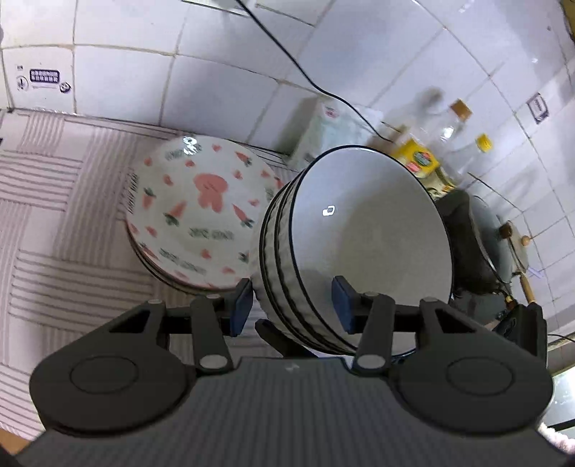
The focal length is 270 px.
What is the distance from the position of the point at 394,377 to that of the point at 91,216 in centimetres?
33.9

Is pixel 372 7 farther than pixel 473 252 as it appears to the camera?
No

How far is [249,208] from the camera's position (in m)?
0.36

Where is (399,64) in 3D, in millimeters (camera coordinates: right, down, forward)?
(152, -238, 316)

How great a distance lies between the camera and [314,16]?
0.826ft

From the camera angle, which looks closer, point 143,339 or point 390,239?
point 143,339

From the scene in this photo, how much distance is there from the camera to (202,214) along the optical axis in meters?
0.33

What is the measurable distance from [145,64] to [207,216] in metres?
0.23

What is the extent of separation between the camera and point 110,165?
0.967ft

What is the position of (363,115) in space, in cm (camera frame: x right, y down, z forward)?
(10.5, -17.3, 37.9)

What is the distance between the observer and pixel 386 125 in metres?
0.42

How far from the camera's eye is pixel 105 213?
0.884 feet

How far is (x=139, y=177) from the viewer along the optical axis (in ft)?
0.89

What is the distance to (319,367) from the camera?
2.37 inches

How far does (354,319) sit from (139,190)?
0.901ft

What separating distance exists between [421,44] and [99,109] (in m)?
0.48

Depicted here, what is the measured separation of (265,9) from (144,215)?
0.28 m

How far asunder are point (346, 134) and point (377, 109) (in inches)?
3.01

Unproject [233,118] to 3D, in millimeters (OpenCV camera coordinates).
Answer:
(-91, -166, 374)

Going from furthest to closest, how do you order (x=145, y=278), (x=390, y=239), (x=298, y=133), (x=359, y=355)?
(x=298, y=133) > (x=145, y=278) > (x=390, y=239) > (x=359, y=355)

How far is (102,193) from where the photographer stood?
0.28 metres

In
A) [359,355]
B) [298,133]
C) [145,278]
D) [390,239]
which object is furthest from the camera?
[298,133]

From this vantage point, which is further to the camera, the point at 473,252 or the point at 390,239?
the point at 473,252
